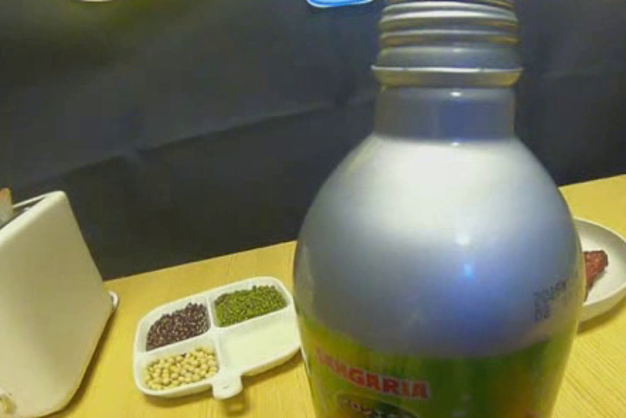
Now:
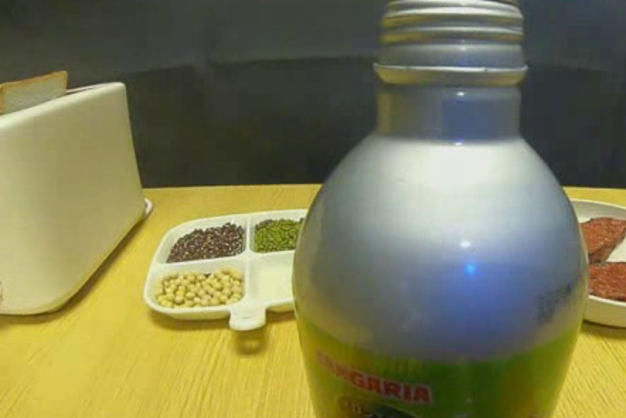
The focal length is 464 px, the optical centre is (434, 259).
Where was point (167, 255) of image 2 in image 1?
[145, 343]
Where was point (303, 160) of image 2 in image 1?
[243, 230]
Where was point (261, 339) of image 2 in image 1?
[243, 402]
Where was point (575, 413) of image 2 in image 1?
hidden
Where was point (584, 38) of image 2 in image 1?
hidden
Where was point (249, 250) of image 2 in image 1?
[214, 326]
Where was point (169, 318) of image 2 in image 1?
[161, 398]
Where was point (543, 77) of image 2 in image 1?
hidden
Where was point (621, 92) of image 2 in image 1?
[522, 99]
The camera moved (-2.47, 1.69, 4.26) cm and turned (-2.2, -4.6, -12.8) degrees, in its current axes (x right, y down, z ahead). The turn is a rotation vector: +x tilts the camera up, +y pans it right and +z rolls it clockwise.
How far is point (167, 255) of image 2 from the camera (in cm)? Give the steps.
Match in image 1: (145, 343)
Lens distortion: too large to triangulate
Depth by eye: about 34.3 cm
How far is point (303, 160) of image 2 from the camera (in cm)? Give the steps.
Match in image 1: (243, 230)
Lens distortion: too large to triangulate
Depth by eye: about 57.8 cm
